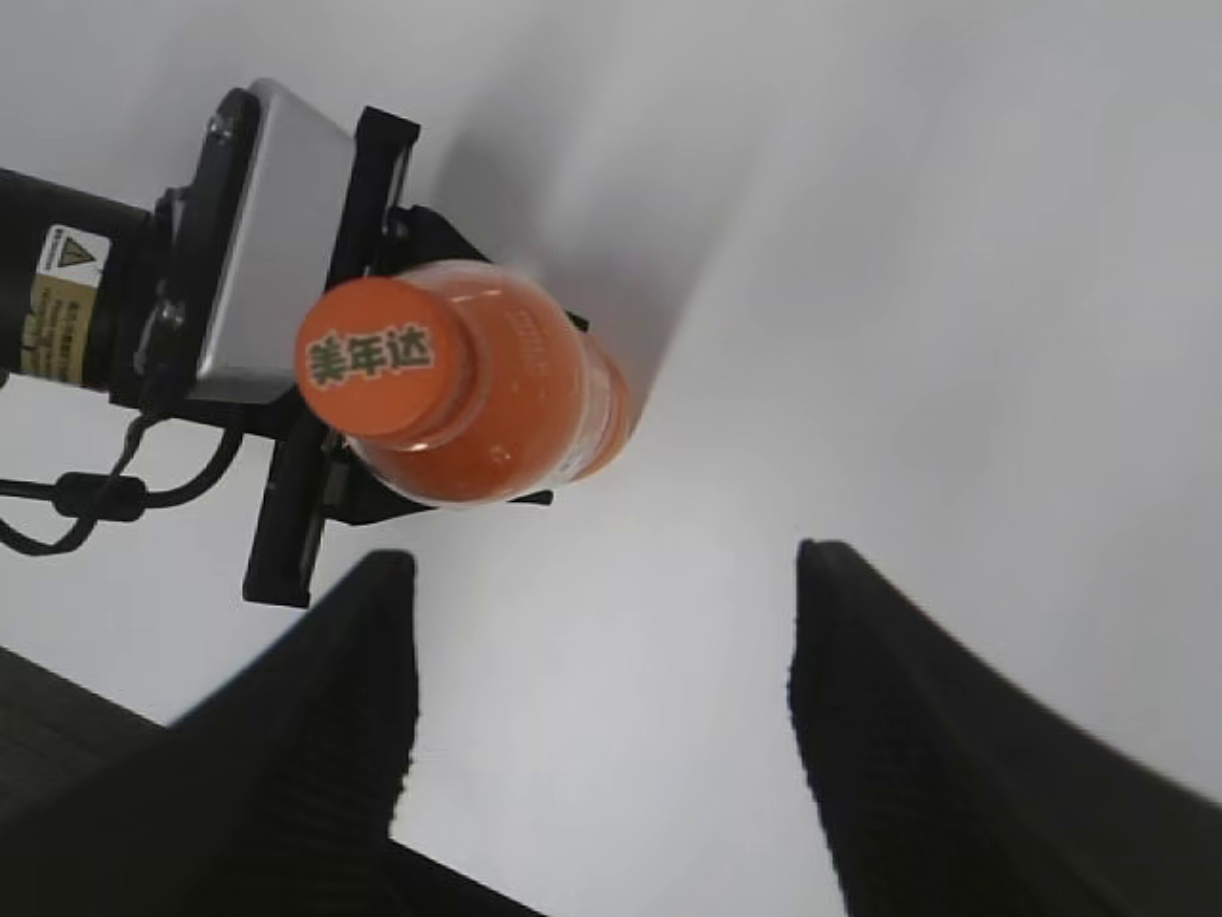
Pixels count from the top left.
[request] How long is the label near (73, 256), as best you can tell? I need it in cm.
[reply] 4.3 cm
[request] For my lab report, what is the width of the cap near (379, 358)? I need it in cm.
[reply] 3.0 cm
[request] Camera distance of the label near (73, 256)? I need it in cm.
[reply] 25.5 cm
[request] For this image, determine the depth of the cap near (379, 358). I need it in cm.
[reply] 16.5 cm
